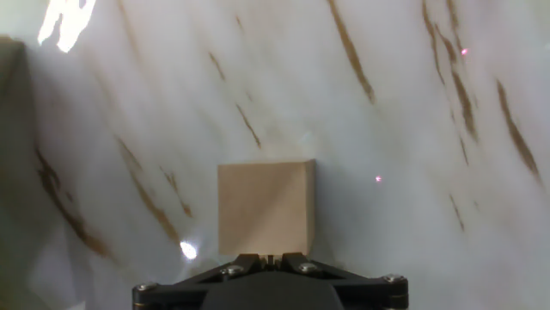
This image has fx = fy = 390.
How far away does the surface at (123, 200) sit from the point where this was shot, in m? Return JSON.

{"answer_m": 0.332}

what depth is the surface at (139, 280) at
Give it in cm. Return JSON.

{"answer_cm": 34.0}

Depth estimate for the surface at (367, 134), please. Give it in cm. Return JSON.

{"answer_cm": 29.0}

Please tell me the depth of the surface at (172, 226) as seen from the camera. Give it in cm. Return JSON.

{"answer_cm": 32.7}

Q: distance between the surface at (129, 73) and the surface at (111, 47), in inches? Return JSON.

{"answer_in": 1.0}

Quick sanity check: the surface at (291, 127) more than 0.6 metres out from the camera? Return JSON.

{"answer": false}

